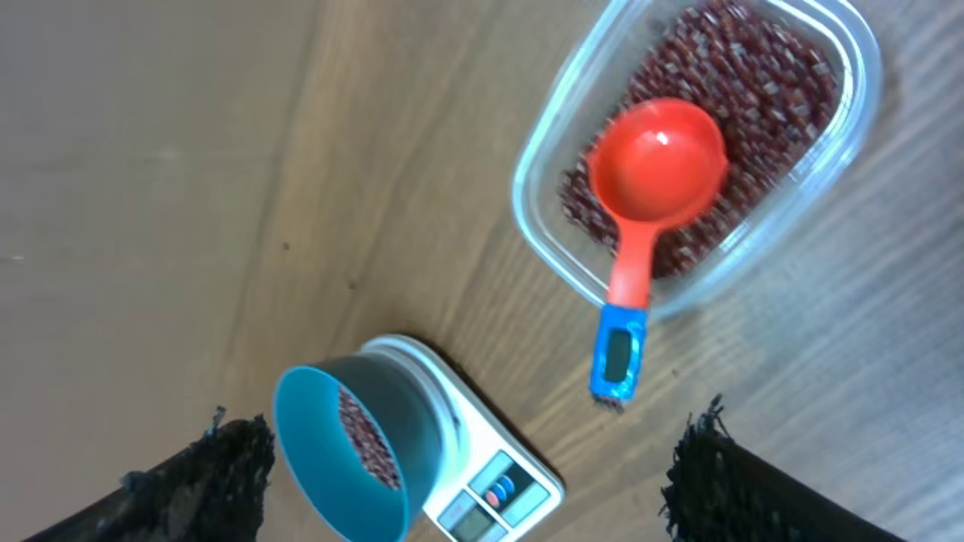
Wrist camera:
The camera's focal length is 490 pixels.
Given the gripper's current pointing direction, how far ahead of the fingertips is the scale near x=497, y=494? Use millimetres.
229 millimetres from the fingertips.
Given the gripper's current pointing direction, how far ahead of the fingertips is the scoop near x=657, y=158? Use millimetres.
190 millimetres from the fingertips.
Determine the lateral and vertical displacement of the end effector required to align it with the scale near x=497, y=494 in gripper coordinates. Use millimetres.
It's 15 millimetres to the right and 279 millimetres down.
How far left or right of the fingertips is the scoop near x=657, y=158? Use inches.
3.7 inches to the right, more or less.
